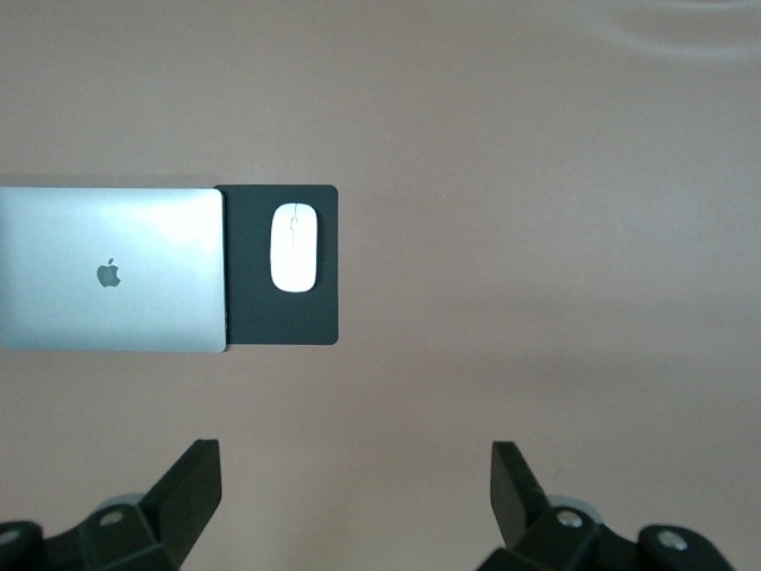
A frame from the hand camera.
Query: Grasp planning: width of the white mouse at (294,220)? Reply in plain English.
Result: Around 2.3 inches across.
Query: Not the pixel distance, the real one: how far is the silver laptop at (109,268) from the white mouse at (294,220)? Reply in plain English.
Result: That's roughly 9.7 inches.
